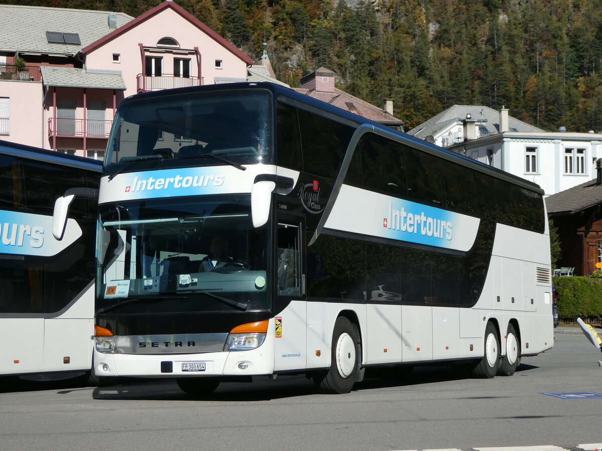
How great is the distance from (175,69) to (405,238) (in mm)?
38132

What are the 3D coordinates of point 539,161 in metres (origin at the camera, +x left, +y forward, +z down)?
(-19.22, 71.88, -5.19)

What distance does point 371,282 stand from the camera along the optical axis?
13422mm

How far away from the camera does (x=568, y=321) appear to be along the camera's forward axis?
40.0m

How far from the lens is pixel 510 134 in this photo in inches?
2795

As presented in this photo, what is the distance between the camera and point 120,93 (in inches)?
1901

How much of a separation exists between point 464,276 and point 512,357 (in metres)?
2.85

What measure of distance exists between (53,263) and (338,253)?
475 cm

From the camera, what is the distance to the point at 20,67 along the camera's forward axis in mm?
45500

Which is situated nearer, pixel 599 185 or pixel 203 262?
pixel 203 262

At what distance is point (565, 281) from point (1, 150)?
3041 centimetres

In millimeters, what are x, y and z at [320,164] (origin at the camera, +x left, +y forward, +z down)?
(-268, 12375, -852)

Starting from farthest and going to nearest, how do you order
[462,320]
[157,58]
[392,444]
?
[157,58] > [462,320] > [392,444]

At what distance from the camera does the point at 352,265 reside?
13.0 m

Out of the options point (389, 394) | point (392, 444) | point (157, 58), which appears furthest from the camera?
point (157, 58)

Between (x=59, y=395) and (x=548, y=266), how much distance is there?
12008mm

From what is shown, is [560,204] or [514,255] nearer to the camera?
[514,255]

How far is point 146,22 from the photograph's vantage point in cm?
4984

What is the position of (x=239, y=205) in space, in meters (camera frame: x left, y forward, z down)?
(0.76, 11.08, -0.25)

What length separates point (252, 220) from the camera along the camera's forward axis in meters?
10.9

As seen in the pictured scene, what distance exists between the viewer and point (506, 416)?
10.3 meters

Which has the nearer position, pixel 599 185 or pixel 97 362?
pixel 97 362

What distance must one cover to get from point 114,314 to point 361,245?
387 cm
